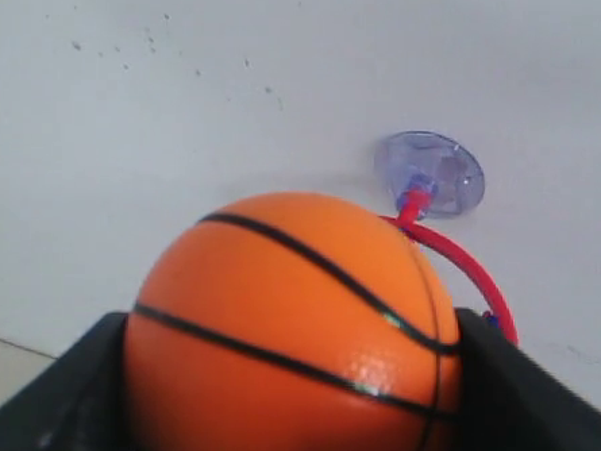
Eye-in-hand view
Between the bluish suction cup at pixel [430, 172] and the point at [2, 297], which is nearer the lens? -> the bluish suction cup at pixel [430, 172]
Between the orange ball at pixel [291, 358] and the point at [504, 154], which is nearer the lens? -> the orange ball at pixel [291, 358]
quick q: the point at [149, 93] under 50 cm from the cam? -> yes
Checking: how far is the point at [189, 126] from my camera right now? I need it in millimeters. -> 267 mm
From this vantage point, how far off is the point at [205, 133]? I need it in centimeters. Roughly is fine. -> 27 cm
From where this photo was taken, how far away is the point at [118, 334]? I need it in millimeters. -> 106 mm
